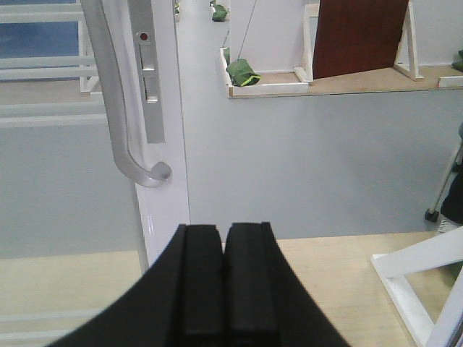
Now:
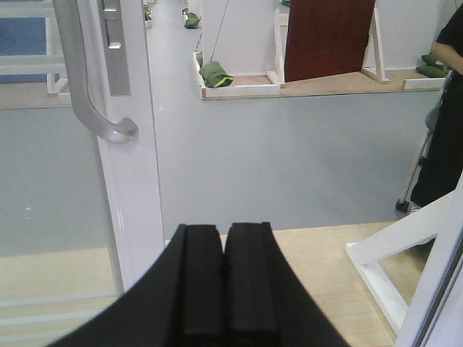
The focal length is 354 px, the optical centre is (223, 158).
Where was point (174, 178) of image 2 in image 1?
[201, 181]
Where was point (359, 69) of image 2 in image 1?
[392, 65]
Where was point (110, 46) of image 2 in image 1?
[147, 100]
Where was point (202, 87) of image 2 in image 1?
[229, 85]
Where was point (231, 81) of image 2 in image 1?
[258, 79]
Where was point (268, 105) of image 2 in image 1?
[295, 105]
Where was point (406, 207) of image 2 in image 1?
[436, 217]
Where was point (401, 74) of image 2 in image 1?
[435, 70]
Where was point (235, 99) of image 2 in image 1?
[262, 97]
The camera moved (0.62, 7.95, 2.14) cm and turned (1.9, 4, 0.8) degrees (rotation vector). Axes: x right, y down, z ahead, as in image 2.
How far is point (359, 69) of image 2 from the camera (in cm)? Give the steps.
In image 1: (392, 65)
Lens distortion: small
Corrected for the turn = (392, 65) rotated by (-1.9, -4, -0.8) degrees = (360, 78)
Disparity in y = 78 - 69 = 9 px, too small to triangulate
Estimated depth ≈ 329.1 cm
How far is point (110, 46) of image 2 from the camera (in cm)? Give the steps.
In image 1: (147, 100)
Lens distortion: small
Corrected for the turn = (147, 100) rotated by (-1.9, -4, -0.8) degrees = (120, 112)
Disparity in y = 112 - 46 = 66 px
Pixels from centre = 112 - 158 = -46 px
Depth = (focal length * move down - pixels from centre * move ahead) / disparity = (354 * 7.95 - (-46) * 2.14) / 66 = (2814.3 - (-98.44)) / 66 = 2912.74 / 66 = 44.1 cm
